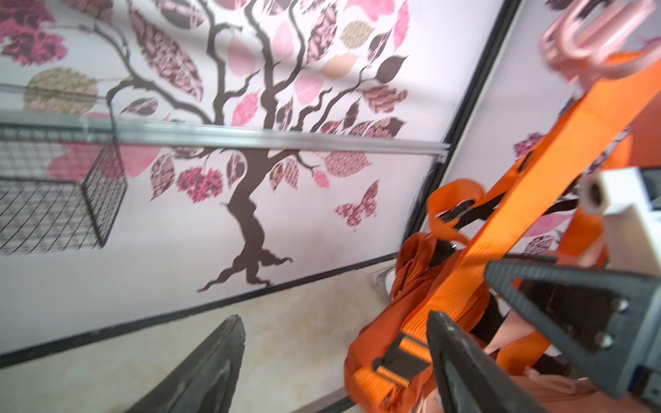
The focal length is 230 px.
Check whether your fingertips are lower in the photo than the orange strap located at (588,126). yes
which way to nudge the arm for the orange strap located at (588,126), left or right right
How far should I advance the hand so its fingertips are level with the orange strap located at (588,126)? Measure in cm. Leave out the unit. 9.2
